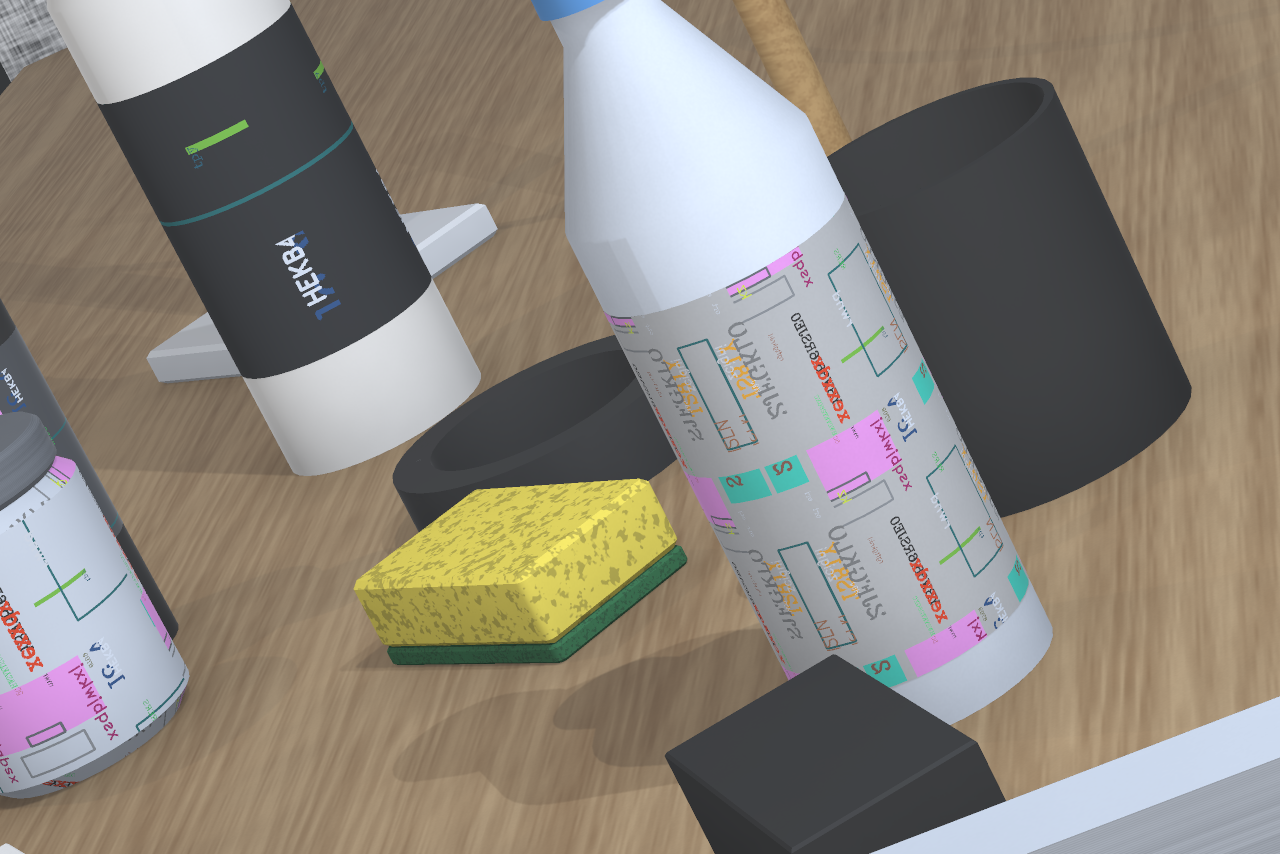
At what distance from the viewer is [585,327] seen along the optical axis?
1559 mm

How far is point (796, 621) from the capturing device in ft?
3.530

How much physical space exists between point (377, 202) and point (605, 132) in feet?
1.615

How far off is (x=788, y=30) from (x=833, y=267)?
0.414 m

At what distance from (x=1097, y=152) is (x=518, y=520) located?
0.287m

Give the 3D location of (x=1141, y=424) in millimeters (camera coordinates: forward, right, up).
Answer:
(1188, 136, 1)

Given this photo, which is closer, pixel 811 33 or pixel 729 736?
pixel 729 736

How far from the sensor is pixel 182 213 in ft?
4.962

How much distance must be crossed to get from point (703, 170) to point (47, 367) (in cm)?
90.2

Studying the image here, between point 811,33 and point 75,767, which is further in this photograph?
point 811,33

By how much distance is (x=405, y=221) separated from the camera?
176.8cm

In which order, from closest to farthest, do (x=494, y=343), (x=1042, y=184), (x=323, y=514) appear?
(x=1042, y=184) → (x=323, y=514) → (x=494, y=343)

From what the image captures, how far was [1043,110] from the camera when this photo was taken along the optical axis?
1176 millimetres

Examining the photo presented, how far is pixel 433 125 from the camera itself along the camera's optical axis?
1985 millimetres

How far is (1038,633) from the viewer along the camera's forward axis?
1.090 meters

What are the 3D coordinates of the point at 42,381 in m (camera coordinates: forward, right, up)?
(1.423, -0.194, 0.015)

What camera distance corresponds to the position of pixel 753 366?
104.7 centimetres
